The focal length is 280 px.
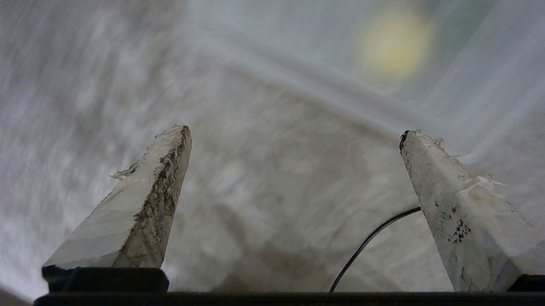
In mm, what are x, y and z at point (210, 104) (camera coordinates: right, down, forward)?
(-79, -64, 350)

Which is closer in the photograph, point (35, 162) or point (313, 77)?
point (313, 77)

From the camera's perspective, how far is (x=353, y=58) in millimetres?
296

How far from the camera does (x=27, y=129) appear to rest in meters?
0.416

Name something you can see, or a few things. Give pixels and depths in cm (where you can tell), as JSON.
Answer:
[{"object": "blurred yellow-green ball", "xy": [393, 43], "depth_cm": 27.9}, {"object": "thin black cable", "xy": [362, 246]}]

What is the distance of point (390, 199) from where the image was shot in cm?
38.2

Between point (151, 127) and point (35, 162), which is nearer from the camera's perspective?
point (151, 127)

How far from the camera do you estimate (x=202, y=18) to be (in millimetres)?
299

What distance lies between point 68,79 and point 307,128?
323 millimetres

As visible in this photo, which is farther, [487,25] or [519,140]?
[519,140]

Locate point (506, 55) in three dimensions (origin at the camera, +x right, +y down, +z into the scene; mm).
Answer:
(237, -101, 273)

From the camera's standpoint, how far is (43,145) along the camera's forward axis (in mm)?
427

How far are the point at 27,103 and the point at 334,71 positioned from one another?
0.429 metres

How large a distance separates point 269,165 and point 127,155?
0.709 feet

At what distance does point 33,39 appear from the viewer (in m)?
0.342

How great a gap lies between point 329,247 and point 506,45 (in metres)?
0.345

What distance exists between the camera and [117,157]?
16.41 inches

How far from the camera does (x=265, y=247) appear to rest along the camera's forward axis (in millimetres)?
469
